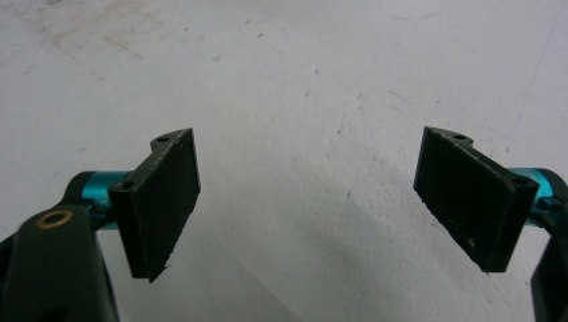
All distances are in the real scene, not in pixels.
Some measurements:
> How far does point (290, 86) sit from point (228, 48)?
44 millimeters
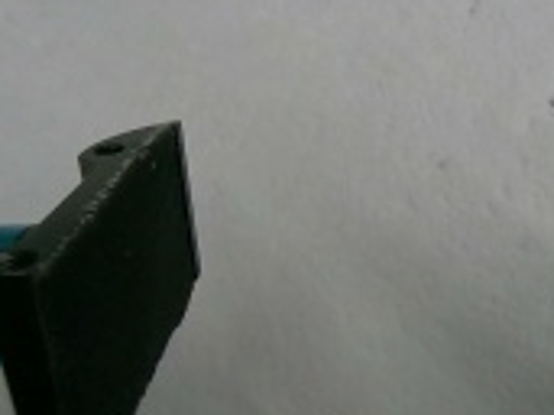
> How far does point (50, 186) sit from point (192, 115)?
27 millimeters
